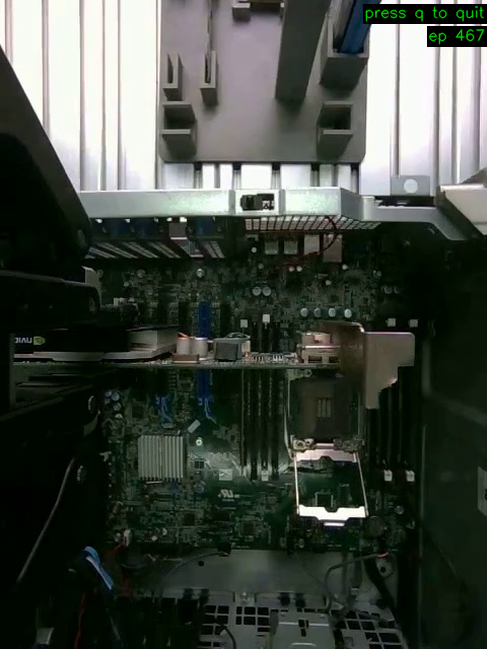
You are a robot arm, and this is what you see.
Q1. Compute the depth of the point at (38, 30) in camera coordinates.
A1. 0.409 m

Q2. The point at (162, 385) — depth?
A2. 0.392 m

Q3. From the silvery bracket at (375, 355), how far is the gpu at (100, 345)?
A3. 0.089 m

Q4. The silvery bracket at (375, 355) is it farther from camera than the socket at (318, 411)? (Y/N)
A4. N

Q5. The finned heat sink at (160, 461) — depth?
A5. 0.388 m

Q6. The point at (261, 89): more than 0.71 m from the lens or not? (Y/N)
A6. N

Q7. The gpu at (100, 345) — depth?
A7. 0.136 m

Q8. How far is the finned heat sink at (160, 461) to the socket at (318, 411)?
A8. 0.162 m

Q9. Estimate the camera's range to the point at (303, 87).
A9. 0.375 m

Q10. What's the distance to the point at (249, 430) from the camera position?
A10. 0.388 m

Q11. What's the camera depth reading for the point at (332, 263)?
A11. 0.385 m

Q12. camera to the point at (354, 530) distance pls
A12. 0.387 m

